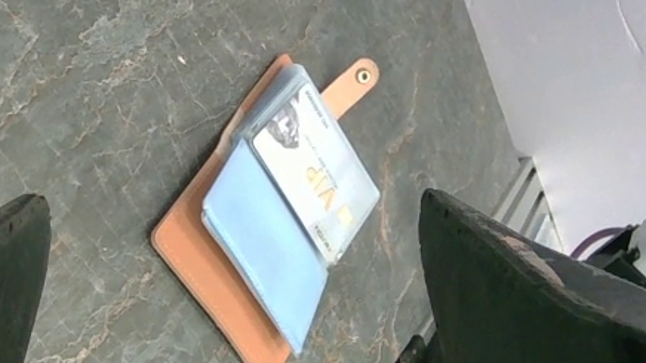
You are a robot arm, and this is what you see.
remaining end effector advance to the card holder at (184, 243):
61 mm
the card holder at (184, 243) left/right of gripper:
Left
